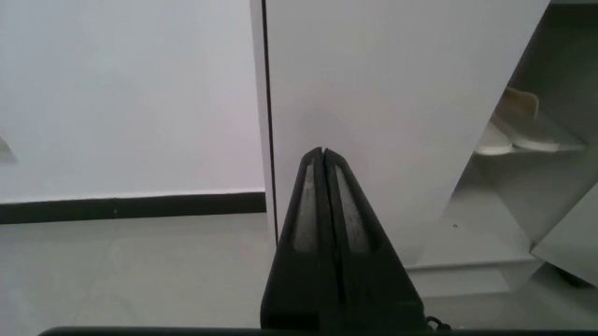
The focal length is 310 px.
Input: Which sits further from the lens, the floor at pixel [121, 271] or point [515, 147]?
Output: The floor at pixel [121, 271], by depth.
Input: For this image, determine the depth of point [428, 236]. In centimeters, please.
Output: 47.3 cm.
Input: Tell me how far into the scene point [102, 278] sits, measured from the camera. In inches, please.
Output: I'd say 26.5 in.
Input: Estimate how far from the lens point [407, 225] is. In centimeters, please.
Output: About 44.8 cm.
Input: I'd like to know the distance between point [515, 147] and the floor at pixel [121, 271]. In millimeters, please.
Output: About 796 mm apart.
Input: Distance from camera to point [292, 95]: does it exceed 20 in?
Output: No.
